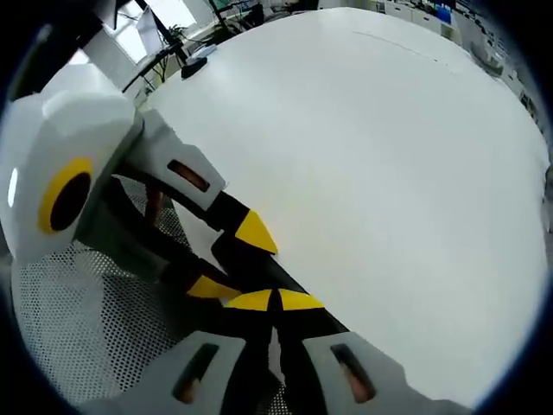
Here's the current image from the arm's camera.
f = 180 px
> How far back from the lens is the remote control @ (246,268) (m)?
about 0.141 meters
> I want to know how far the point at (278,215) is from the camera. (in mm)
about 159 millimeters
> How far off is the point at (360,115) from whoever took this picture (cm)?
about 17.4 centimeters
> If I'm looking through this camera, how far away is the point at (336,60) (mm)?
about 230 millimeters
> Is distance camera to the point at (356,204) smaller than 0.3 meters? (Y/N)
Y
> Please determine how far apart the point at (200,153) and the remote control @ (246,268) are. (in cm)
about 9.5 centimeters
